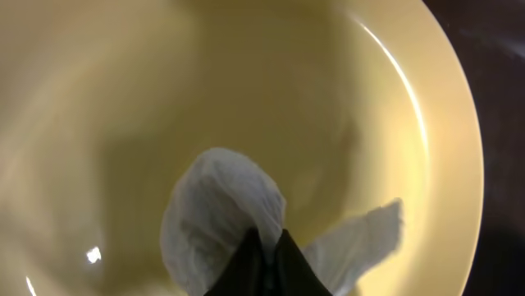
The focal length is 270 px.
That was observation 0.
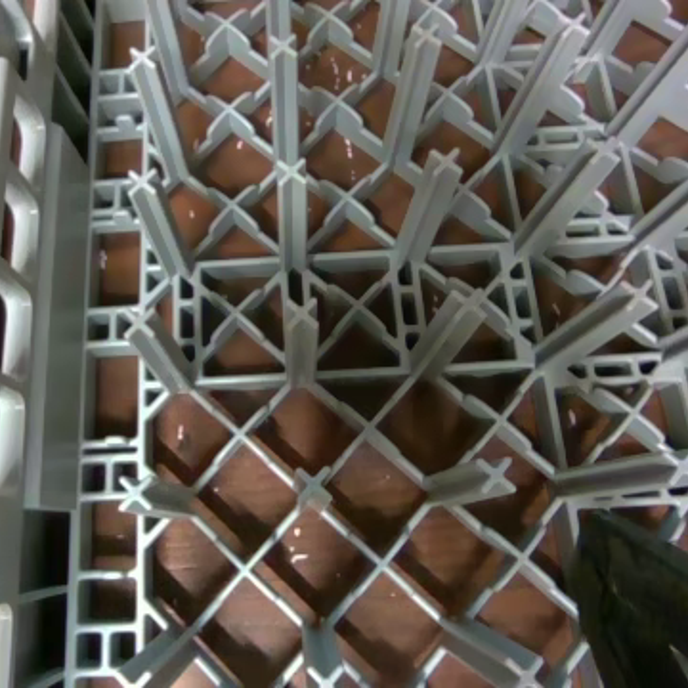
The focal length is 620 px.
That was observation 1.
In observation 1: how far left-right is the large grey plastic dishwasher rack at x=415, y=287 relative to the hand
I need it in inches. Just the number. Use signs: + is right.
2.8
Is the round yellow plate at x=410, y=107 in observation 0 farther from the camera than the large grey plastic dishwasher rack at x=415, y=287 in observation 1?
no
